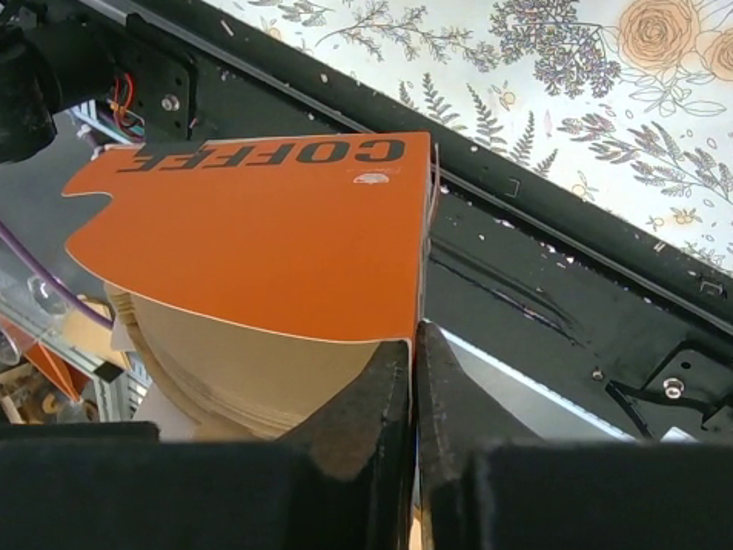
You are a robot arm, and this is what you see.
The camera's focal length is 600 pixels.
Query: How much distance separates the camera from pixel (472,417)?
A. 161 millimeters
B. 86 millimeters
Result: B. 86 millimeters
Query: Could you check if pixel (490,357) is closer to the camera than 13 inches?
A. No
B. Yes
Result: A. No
